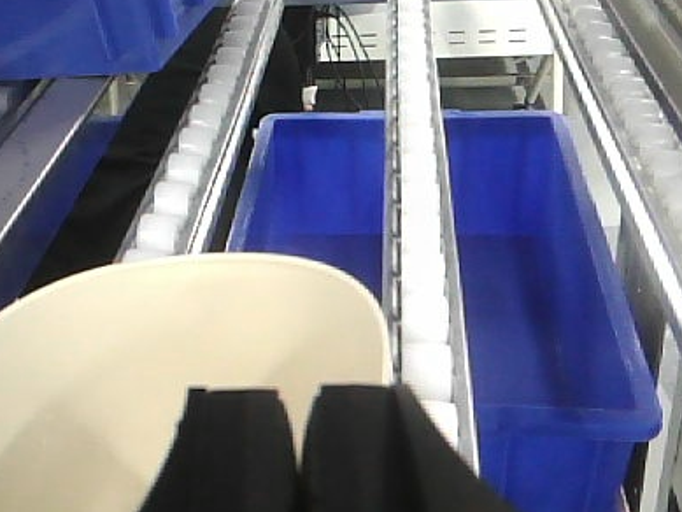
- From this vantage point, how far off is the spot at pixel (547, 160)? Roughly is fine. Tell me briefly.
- Its depth is about 1.03 metres.
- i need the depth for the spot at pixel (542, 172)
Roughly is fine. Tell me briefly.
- Roughly 1.04 metres.
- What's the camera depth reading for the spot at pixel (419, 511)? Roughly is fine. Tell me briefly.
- The spot at pixel (419, 511) sits about 0.09 metres away.
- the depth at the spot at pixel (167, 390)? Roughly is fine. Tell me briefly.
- It's 0.29 metres away.
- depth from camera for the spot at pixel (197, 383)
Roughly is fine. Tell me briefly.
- Approximately 0.29 metres.
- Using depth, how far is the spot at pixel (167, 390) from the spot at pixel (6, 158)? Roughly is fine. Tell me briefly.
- Just about 0.28 metres.
